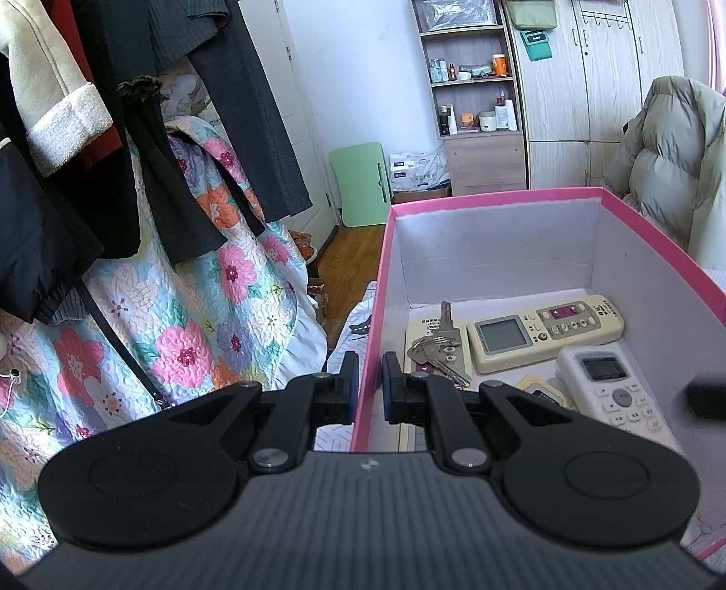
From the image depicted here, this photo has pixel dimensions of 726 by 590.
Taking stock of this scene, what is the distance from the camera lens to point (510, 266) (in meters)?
0.30

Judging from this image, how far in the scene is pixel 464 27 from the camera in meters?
1.35

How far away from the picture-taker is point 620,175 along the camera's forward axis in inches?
36.66

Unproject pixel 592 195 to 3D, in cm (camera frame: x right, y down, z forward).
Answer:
(20.1, -7.4, 24.7)

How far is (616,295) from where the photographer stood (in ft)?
0.79

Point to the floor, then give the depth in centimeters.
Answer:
(350,258), 204.1 centimeters

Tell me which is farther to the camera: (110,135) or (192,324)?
(192,324)

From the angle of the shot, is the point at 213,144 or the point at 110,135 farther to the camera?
the point at 213,144

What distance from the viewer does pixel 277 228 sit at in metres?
1.05

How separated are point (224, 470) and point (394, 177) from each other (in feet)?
6.87

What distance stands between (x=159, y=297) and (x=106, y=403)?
0.860 feet

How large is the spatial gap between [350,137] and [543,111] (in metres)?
1.25

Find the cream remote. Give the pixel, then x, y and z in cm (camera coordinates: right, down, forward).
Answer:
[545,326], at (14.6, 3.9, 24.9)

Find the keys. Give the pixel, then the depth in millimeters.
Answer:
(434, 346), 259 millimeters

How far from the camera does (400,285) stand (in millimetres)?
270

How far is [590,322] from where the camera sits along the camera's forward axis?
23.8 centimetres

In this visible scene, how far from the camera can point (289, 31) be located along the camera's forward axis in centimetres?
178.5

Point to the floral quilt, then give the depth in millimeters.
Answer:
(191,317), 677 millimeters

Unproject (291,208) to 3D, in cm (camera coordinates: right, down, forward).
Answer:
(-19.6, -18.2, 84.4)

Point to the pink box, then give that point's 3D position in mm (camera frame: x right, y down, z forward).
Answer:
(499, 236), at (118, -38, 284)

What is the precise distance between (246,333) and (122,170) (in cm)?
61.5

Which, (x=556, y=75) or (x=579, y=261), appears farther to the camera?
(x=556, y=75)
